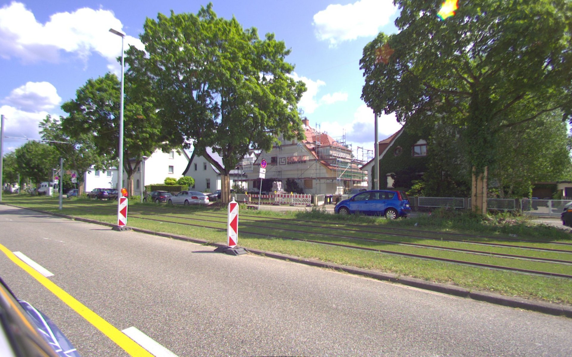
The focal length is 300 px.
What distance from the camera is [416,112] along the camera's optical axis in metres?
17.1

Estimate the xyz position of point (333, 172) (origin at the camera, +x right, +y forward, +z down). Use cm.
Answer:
(572, 3296, -57)

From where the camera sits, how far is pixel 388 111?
15.1m

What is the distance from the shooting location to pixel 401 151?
28.4m

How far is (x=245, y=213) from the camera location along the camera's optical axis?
61.2 feet

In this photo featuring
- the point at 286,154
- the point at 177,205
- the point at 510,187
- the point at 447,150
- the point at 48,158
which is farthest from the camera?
the point at 48,158

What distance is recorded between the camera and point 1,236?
912 centimetres

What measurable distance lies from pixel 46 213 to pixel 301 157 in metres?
23.4

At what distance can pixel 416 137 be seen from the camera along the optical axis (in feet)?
88.4

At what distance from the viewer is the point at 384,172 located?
28.7 metres

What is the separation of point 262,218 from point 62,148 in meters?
44.6

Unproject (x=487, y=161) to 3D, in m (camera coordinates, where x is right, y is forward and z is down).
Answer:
(8.45, 12.22, -0.64)

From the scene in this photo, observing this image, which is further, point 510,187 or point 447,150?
point 447,150

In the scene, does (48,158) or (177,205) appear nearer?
(177,205)

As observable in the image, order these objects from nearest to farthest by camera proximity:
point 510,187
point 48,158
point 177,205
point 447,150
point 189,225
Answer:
point 189,225
point 510,187
point 447,150
point 177,205
point 48,158

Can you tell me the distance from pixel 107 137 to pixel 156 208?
1598 centimetres

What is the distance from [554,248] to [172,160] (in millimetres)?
59844

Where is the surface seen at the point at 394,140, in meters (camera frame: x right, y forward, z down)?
(10.80, 28.35, -3.40)

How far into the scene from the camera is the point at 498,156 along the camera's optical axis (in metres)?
12.1

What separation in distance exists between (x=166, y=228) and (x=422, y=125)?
1258 cm

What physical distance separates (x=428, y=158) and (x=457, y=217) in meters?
15.2

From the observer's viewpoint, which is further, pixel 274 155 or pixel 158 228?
pixel 274 155

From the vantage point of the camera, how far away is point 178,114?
21377 mm
